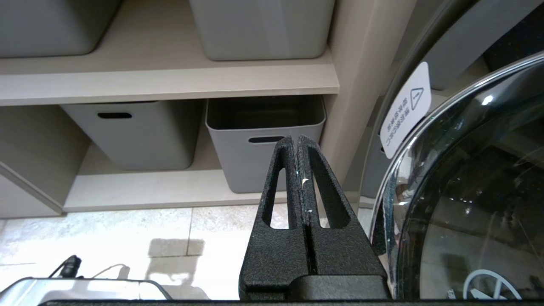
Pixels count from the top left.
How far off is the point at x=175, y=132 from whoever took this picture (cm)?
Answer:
68.6 cm
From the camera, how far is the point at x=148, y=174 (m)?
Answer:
0.802 m
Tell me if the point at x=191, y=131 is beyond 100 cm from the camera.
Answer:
No
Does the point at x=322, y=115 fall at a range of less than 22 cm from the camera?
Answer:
No
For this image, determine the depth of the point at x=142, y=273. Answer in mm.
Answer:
686 mm
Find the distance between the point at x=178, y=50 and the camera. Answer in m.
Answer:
0.521 m
